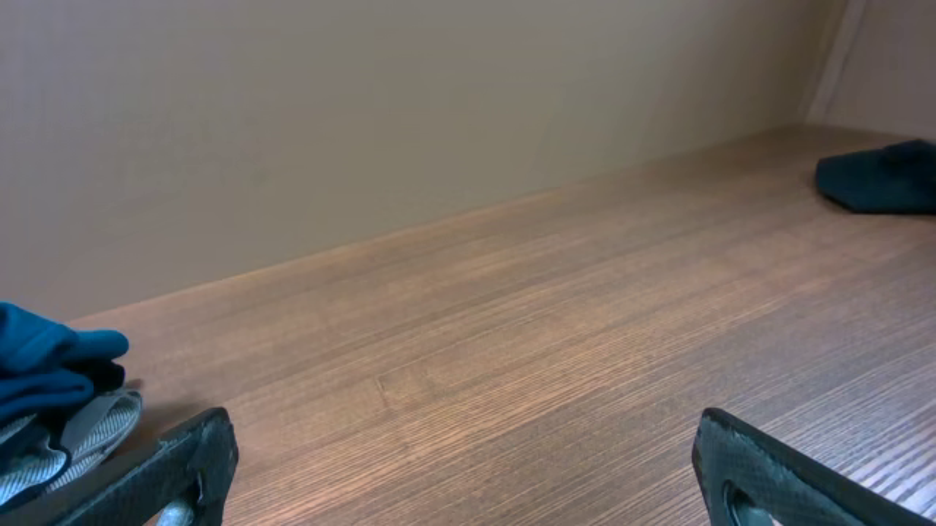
Looking down the gripper's axis, the fingertips are behind the blue garment located at [44, 348] by 130 mm.
The lateral correction needed for the blue garment located at [44, 348] is to the left.
